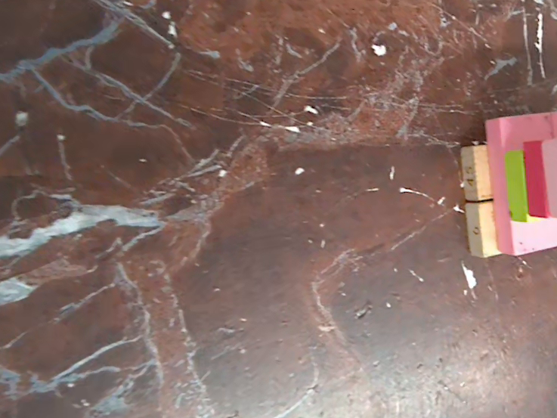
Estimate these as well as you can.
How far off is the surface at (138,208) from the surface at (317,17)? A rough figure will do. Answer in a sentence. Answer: The vector from the surface at (317,17) to the surface at (138,208) has a length of 4 inches.
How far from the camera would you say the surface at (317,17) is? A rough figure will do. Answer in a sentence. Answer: The depth at the surface at (317,17) is 9 inches.
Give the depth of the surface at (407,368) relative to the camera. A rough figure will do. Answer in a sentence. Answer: Seen from the camera, the surface at (407,368) lies at a depth of 10 inches.
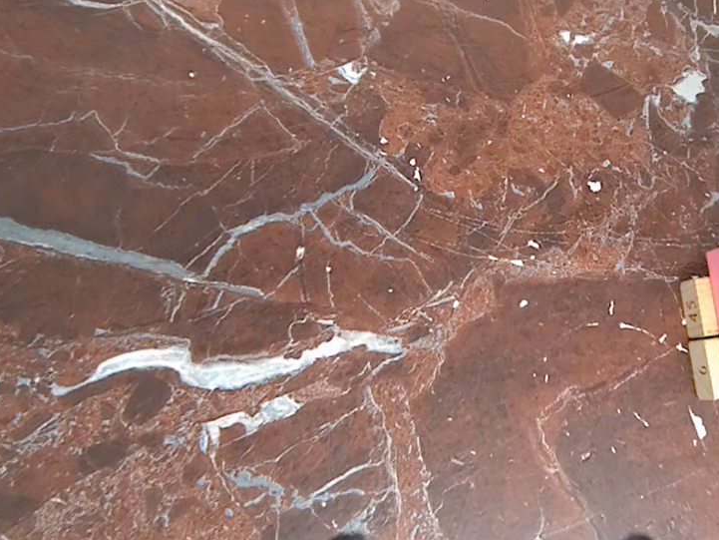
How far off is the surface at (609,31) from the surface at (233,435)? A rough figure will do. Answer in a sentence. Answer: The vector from the surface at (233,435) to the surface at (609,31) has a length of 10 inches.
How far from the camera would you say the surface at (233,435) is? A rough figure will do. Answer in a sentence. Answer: The depth at the surface at (233,435) is 11 inches.
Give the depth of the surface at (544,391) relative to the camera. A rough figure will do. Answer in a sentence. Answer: Seen from the camera, the surface at (544,391) lies at a depth of 11 inches.
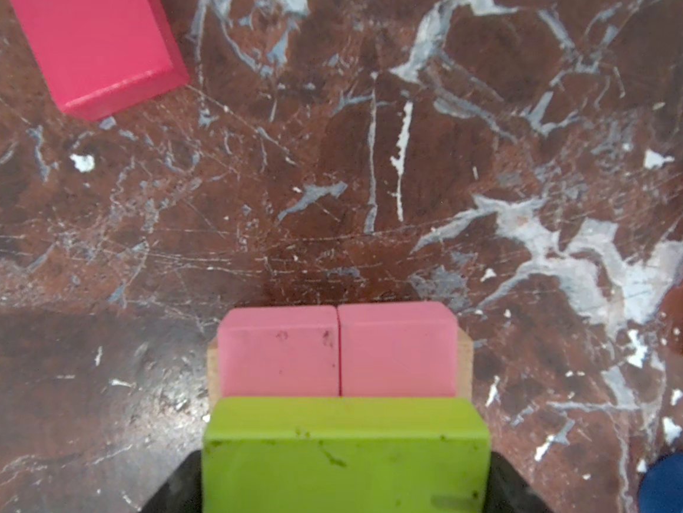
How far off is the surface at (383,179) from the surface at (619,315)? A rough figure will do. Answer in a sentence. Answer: The vector from the surface at (619,315) to the surface at (383,179) has a length of 3 inches.
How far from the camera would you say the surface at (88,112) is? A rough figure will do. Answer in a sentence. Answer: The depth at the surface at (88,112) is 4 inches.
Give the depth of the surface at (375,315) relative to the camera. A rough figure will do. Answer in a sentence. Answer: Seen from the camera, the surface at (375,315) lies at a depth of 4 inches.
